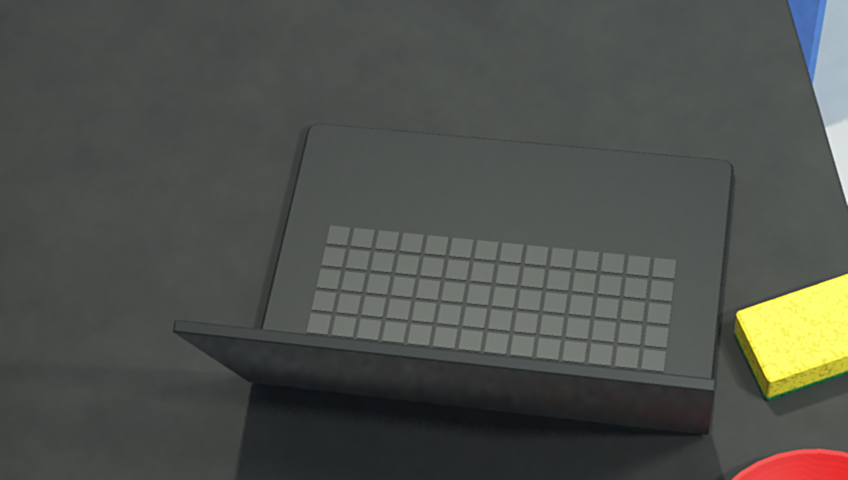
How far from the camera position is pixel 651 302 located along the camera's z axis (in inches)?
51.22

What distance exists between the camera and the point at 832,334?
1.25 meters

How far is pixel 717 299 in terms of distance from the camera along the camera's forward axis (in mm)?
1297

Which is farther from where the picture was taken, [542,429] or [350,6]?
[350,6]

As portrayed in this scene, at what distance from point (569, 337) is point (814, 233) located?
0.672ft

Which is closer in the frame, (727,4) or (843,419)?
(843,419)

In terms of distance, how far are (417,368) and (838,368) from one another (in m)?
0.33

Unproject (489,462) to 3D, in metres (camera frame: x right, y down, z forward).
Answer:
(0.047, 0.158, 1.263)

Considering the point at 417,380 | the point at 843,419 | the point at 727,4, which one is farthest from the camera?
the point at 727,4

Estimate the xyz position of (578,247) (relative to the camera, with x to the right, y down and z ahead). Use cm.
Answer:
(11.6, 0.6, 133.0)

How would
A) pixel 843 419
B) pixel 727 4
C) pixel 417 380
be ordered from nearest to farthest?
pixel 417 380 → pixel 843 419 → pixel 727 4

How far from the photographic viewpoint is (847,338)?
1.25 meters

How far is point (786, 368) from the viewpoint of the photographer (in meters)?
1.24

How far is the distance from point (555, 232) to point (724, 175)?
0.448 feet

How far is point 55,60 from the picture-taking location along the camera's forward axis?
4.848 feet

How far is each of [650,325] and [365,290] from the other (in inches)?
8.38

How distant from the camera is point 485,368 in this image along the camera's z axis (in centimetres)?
108.0

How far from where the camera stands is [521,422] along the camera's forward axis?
1276mm

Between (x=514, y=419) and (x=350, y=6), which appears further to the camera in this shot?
(x=350, y=6)

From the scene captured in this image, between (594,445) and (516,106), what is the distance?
0.30 meters

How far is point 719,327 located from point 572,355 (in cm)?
11.1

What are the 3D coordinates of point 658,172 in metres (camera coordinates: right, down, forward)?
(0.179, -0.051, 1.356)

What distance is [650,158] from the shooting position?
1.36m
